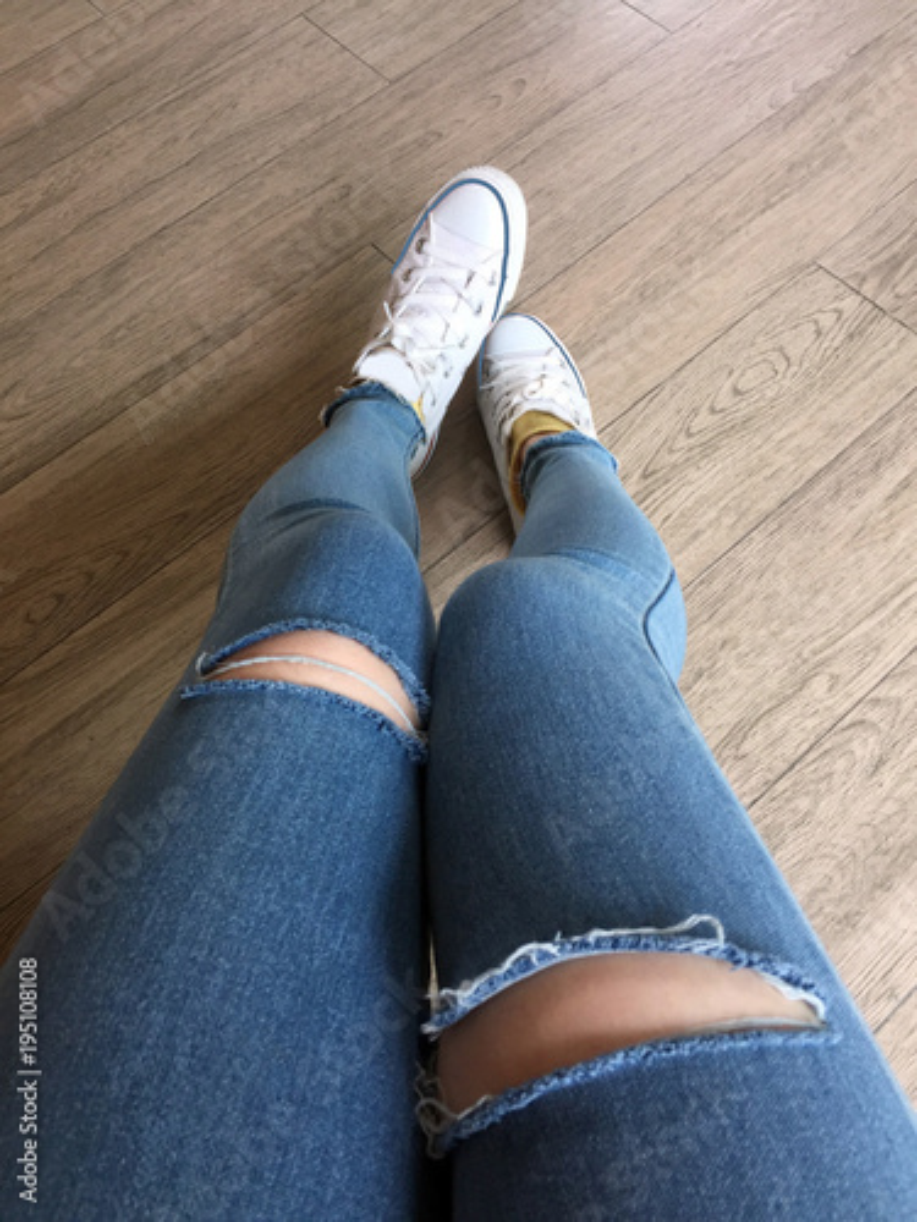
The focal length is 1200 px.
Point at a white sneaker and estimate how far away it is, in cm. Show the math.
Location: (446, 294)
Opposite edges: (412, 475), (495, 169)
Apparent size = sqrt((495 - 412)^2 + (475 - 169)^2) = 317 px
Real size ≈ 23.0 cm
Distance = focal length * real size / apparent size = 1200 * 23.0 / 317 = 87.1 cm
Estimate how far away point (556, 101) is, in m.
0.940
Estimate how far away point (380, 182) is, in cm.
91.9
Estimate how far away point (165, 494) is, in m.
0.815
